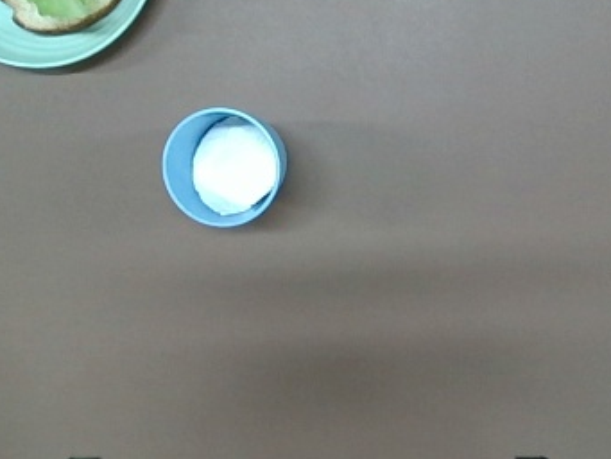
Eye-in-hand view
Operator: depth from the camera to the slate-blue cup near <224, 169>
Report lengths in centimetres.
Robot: 55.8 centimetres
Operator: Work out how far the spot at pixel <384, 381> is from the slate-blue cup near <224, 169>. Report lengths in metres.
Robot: 0.220 metres
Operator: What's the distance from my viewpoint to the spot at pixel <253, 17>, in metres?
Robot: 0.548 metres
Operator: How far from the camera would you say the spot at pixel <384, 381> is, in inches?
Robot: 23.1 inches
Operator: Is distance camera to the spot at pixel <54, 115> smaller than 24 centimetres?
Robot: nope
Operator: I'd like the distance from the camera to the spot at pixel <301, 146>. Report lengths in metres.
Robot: 0.561 metres
